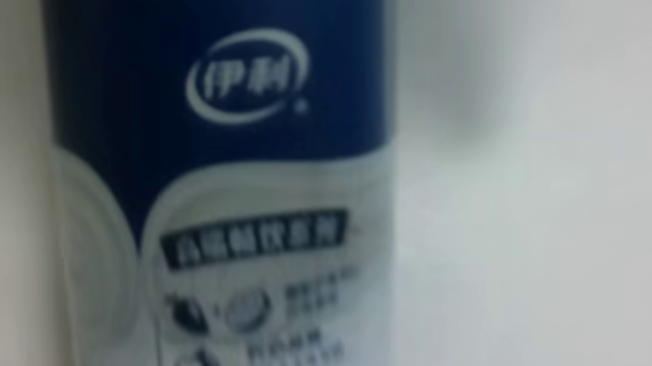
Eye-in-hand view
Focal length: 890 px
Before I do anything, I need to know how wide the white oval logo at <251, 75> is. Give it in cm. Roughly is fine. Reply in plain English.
Something like 1 centimetre.

